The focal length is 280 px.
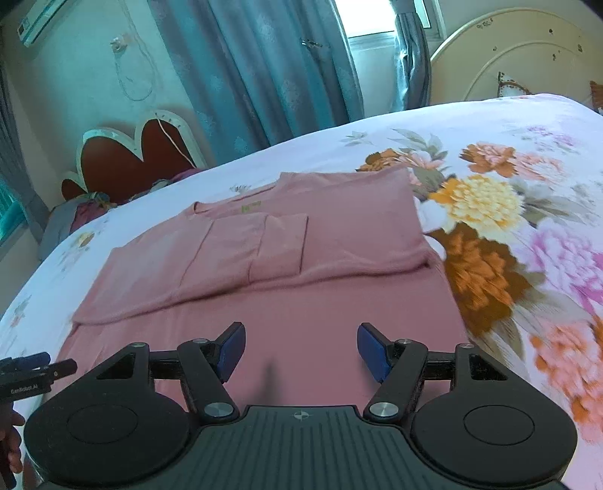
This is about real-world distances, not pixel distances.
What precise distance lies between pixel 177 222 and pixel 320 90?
3.357 ft

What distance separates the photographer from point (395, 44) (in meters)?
0.976

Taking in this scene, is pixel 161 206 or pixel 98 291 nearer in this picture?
pixel 98 291

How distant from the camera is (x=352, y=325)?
0.204 m

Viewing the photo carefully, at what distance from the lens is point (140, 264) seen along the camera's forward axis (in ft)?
1.270

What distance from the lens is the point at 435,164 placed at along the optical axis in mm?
347

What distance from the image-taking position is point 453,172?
0.323 m

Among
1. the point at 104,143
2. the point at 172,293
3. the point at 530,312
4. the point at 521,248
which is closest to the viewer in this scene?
the point at 530,312

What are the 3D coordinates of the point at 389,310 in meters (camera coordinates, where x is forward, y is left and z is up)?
(0.203, -0.066, -0.038)

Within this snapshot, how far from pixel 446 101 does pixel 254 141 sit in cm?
100.4

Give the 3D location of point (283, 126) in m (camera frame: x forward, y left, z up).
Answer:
(1.269, 0.099, 0.671)

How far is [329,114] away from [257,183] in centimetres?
93.2

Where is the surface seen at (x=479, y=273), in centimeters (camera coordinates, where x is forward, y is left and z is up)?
(20.3, -15.0, -1.1)

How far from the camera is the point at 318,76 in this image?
106.1cm

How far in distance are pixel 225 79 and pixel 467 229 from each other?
1302 millimetres

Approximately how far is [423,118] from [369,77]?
0.874 metres

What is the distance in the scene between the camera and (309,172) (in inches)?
16.39

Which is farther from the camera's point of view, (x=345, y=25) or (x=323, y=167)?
(x=345, y=25)

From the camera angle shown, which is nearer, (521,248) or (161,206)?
(521,248)

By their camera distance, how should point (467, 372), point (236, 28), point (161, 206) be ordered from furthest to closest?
point (236, 28)
point (161, 206)
point (467, 372)

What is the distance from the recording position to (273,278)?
0.889 ft

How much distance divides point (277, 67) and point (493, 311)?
131.0 cm

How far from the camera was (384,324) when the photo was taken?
7.69 inches
